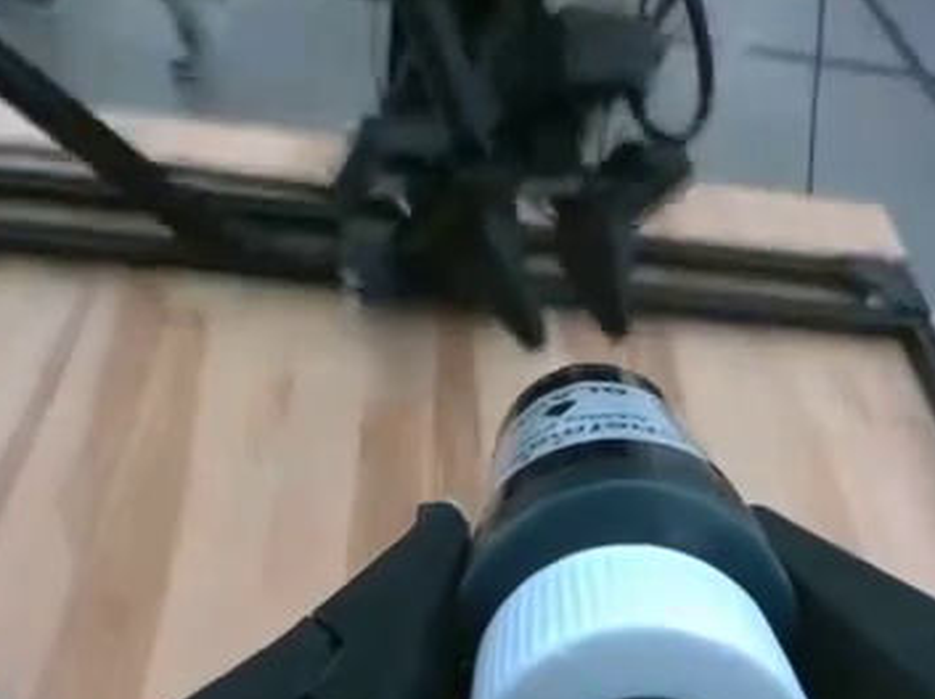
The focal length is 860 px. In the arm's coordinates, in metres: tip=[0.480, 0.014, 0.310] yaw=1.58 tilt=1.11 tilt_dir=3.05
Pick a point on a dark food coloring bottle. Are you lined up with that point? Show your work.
Dark food coloring bottle: at (602, 504)
Going straight down, the gripper lands at: (602, 535)
Error right in the image ≈ -0.008 m
Error up in the image ≈ -0.013 m (measured in the arm's xy plane; from this camera angle, the point appears above the landing spot)
Image right, in the arm's axes = (cos(yaw), sin(yaw)) = (cos(1.58), sin(1.58)) = (-0.009, 1.000)
Image up, in the arm's axes = (-sin(yaw), cos(yaw)) = (-1.000, -0.009)
Move = error right × image right + error up × image up = -0.008 × (-0.009, 1.000) + (-0.013) × (-1.000, -0.009) = (0.013, -0.008) m
New position = tip + move = (0.480, 0.014) + (0.013, -0.008) = (0.493, 0.006) m
Length of the move = √(0.013² + (-0.008)²) = 0.015 m
Lined up (within 0.02 m)? 0.015 < 0.02, so yes
